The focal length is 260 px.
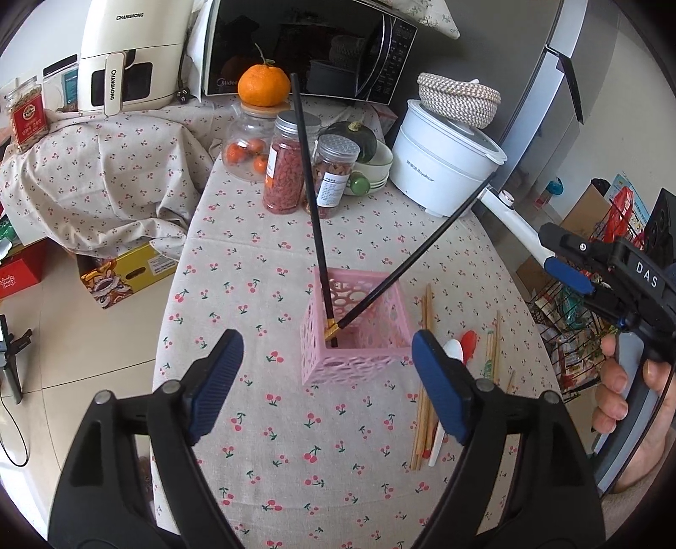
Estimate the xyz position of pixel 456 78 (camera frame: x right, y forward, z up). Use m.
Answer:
(0.367, 0.526, 0.529)

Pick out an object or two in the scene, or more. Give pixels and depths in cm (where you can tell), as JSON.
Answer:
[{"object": "wire rack", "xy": [566, 338]}, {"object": "microwave", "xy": [304, 46], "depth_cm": 36.5}, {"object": "white electric pot", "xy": [444, 160], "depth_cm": 40.3}, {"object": "pink lattice basket", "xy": [357, 338], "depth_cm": 28.3}]

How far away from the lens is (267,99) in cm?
32.7

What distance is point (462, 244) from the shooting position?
46.6 cm

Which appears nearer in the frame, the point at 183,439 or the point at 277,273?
the point at 183,439

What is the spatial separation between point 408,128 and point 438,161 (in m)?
0.092

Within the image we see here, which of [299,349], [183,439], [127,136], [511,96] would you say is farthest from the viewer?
[511,96]

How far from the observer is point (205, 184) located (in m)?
0.510

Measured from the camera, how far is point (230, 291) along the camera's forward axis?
0.930ft

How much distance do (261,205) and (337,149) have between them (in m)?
0.146

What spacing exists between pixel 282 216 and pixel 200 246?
13.1cm

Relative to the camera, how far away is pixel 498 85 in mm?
435

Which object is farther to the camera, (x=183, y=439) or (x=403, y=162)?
(x=403, y=162)

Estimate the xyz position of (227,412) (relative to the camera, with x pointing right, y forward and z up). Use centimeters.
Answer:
(-9.2, 20.2, -13.7)

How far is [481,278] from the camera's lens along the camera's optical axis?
0.419 meters

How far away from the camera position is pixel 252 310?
0.279m

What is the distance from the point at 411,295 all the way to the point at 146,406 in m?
0.342

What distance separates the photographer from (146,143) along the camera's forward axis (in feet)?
1.151
